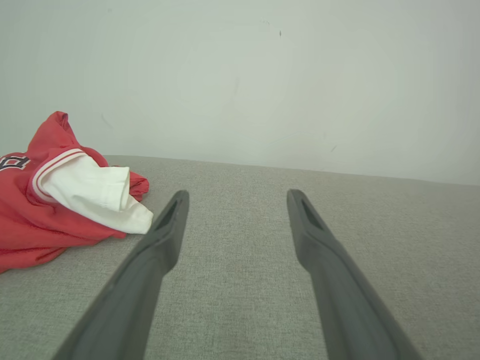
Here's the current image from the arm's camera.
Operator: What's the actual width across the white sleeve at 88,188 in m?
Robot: 0.057
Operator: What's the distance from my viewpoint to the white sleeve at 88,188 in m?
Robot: 0.234
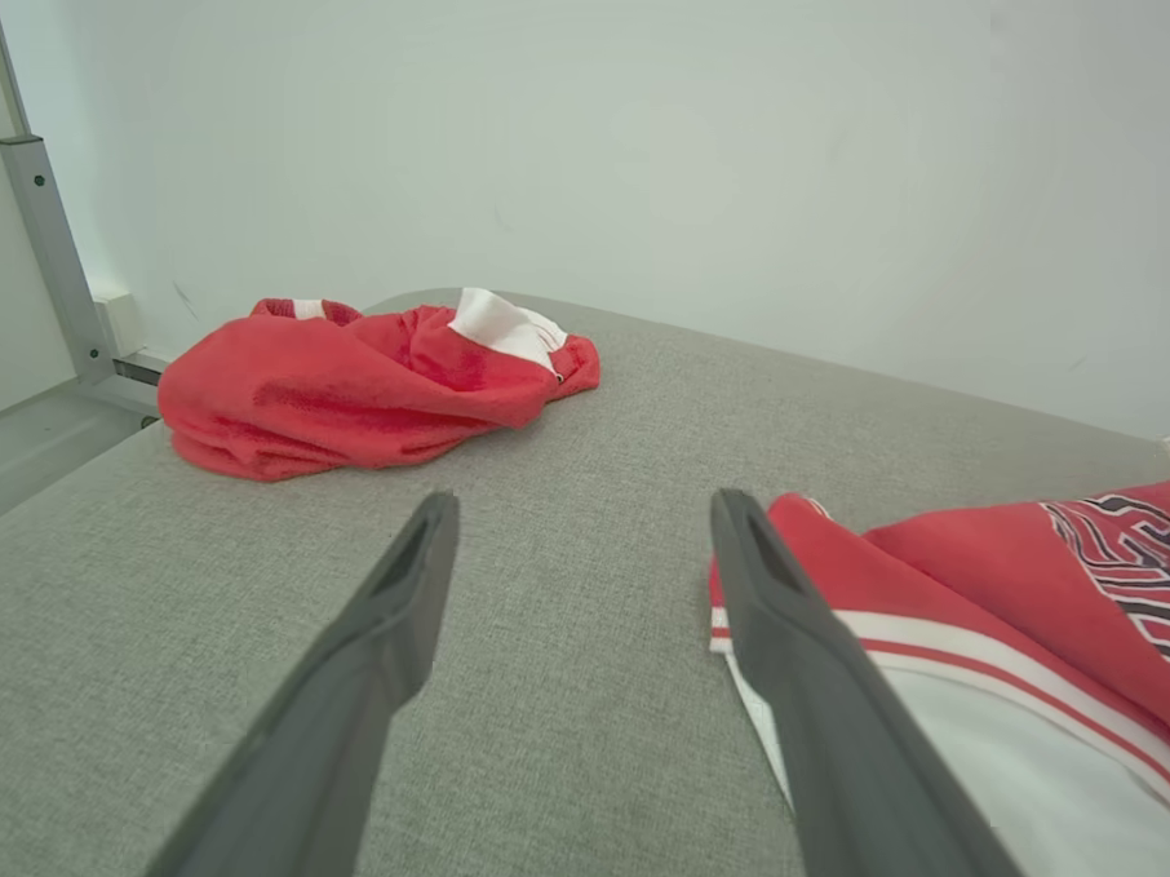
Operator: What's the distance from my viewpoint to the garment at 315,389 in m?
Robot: 0.272
